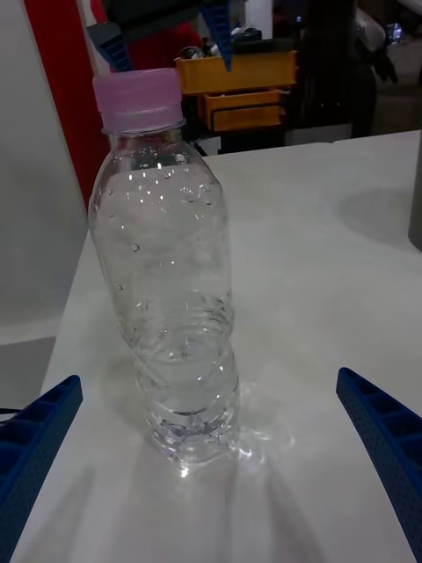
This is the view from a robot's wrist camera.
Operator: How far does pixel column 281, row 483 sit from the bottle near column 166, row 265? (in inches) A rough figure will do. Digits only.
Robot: 6
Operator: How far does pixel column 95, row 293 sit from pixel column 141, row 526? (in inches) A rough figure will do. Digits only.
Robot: 10
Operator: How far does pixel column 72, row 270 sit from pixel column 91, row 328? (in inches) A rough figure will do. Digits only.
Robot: 32
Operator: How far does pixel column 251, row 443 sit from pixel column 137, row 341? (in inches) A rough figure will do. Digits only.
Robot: 5
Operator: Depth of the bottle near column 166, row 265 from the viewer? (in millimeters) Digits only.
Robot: 142
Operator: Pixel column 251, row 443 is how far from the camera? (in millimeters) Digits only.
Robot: 226
